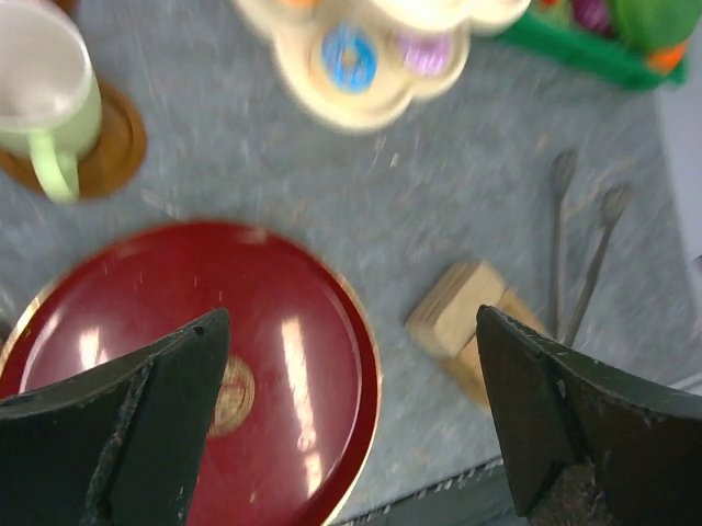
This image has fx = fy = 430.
Question: The brown coaster @ (119, 145) and the spot at pixel (504, 290): distance? I need it in millimeters.
Answer: approx. 390 millimetres

Question: Say the depth of the brown coaster @ (119, 145). I need it in millimeters.
Answer: approx. 356 millimetres

Question: Estimate the camera's range to the pale-green mug @ (46, 101). I need it in millimeters.
Answer: approx. 278 millimetres

Question: quick q: the spot at pixel (363, 488) farther from cam than the spot at pixel (195, 477)? Reply YES or NO.
Answer: YES

Question: distance from camera to the spot at pixel (504, 290)? I need it in millimeters.
Answer: approx. 455 millimetres

Question: At what distance from the camera does the spot at pixel (364, 48) appear? I need it in millimeters.
Answer: approx. 431 millimetres

Question: From the camera's point of view, is the plate @ (248, 296) more than 310 millimetres away? Reply YES or NO.
Answer: YES

Question: How far away from the viewer does the spot at pixel (561, 455) sit? I need it in millimeters.
Answer: approx. 87 millimetres

